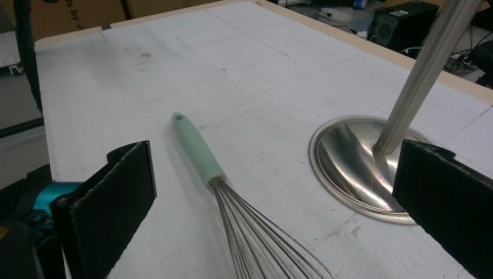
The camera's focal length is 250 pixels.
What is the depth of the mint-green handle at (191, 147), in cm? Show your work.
Real size ≈ 2.2 cm
Opposite edges: (184, 152), (203, 140)
Size in pixels = sqrt((203 - 184)^2 + (152 - 140)^2) = 22 px
Depth = focal length * real size / size in pixels = 250 * 2.2 / 22 = 25.0 cm
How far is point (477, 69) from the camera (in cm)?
154.3
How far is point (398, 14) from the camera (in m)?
1.398
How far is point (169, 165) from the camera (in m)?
0.267
